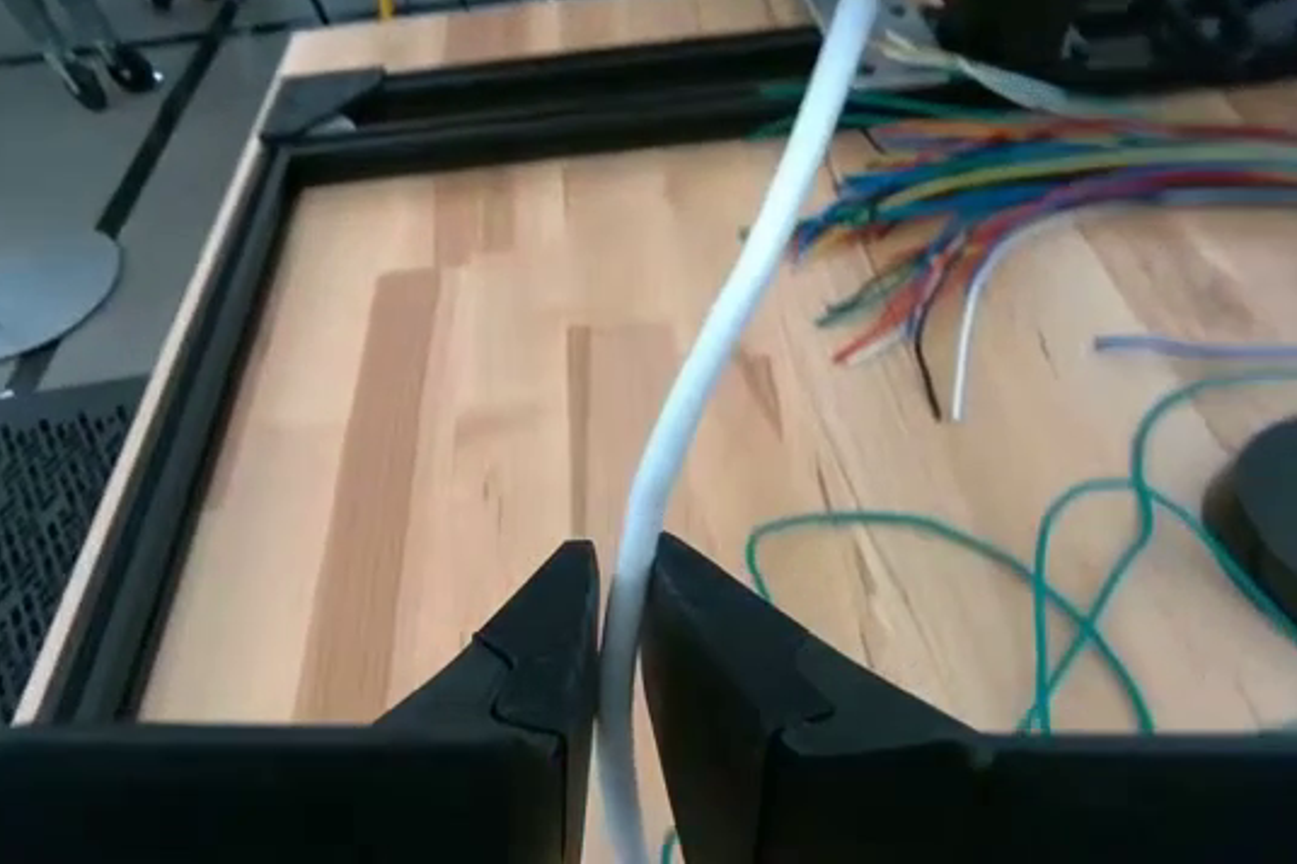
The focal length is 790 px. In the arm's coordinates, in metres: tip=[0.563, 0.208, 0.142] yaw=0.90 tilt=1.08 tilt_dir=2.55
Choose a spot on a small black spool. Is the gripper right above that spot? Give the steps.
Small black spool: at (1264, 490)
Where the gripper would land: (667, 834)
Gap right in the picture ~ 0.184 m
Gap up in the picture ~ 0.081 m
Picture right, in the arm's axes = (cos(yaw), sin(yaw)) = (cos(0.90), sin(0.90)) = (0.622, 0.783)
Picture up, in the arm's axes = (-sin(yaw), cos(yaw)) = (-0.783, 0.622)
Move = gap right * picture right + gap up * picture up = 0.184 * (0.622, 0.783) + 0.081 * (-0.783, 0.622) = (0.051, 0.194) m
New position = tip + move = (0.563, 0.208) + (0.051, 0.194) = (0.614, 0.402) m
Distance to move = sqrt(0.051**2 + 0.194**2) = 0.201 m
Lined up (within 0.02 m)? 0.201 >= 0.02, so no
